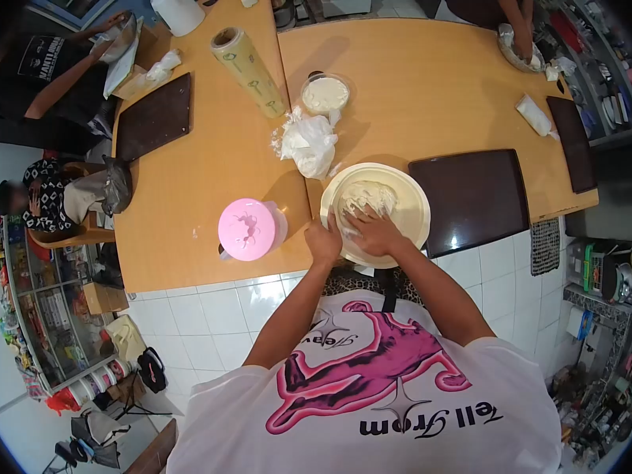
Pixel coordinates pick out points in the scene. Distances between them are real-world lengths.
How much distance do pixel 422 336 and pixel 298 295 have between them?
0.728 ft

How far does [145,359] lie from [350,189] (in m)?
2.07

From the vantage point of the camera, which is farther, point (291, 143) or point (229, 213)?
point (291, 143)

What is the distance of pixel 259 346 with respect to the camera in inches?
14.09

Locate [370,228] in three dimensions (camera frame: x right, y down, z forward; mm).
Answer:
(115, -18, 502)

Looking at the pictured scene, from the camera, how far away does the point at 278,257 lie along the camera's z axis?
59.4 centimetres

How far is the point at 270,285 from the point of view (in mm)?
1408

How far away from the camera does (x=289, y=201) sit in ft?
1.93

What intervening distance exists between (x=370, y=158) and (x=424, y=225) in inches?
8.02

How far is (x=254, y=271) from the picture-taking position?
0.60 meters

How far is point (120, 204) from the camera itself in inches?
24.32

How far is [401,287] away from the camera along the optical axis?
0.56 metres

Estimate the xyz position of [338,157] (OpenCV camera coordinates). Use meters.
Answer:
(0.054, -0.195, 0.571)

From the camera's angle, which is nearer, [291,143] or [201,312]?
[291,143]

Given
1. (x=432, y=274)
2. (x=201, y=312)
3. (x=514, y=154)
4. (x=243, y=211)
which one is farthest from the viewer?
(x=201, y=312)

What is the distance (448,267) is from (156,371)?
2311 millimetres

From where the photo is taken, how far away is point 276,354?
34.0 centimetres

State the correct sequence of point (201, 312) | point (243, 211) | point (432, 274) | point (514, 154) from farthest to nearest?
point (201, 312) → point (514, 154) → point (243, 211) → point (432, 274)

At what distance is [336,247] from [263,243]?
0.14 m

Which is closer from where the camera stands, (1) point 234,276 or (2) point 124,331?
(1) point 234,276

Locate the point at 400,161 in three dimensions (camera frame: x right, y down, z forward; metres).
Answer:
(0.203, -0.183, 0.542)

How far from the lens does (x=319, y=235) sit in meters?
0.49

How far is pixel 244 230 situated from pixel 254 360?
0.746ft
